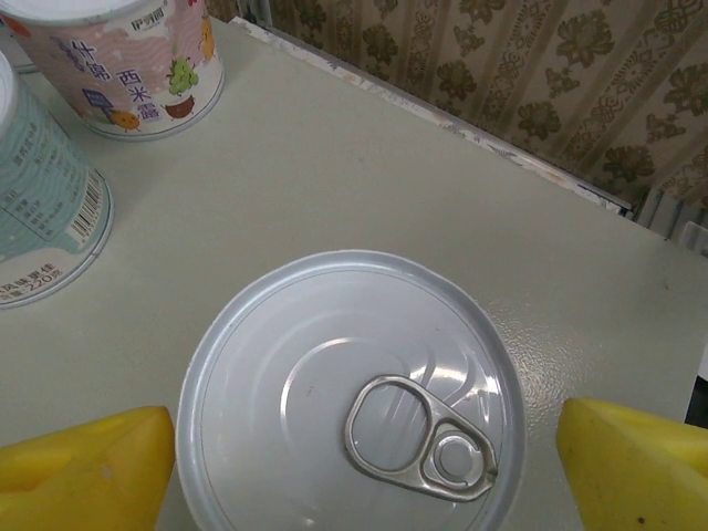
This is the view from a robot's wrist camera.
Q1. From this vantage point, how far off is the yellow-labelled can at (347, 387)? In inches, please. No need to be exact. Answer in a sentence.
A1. From where the picture was taken, the yellow-labelled can at (347, 387) is about 4 inches away.

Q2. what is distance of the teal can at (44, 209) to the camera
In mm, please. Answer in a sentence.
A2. The teal can at (44, 209) sits 144 millimetres from the camera.

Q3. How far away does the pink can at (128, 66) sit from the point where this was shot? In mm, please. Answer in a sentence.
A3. The camera sees the pink can at (128, 66) at a depth of 165 millimetres.

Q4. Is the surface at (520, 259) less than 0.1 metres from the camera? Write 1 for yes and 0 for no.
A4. 0

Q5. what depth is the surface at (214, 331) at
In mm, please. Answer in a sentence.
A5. From where the picture was taken, the surface at (214, 331) is about 99 millimetres away.

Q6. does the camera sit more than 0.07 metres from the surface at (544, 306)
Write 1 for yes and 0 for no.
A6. 1

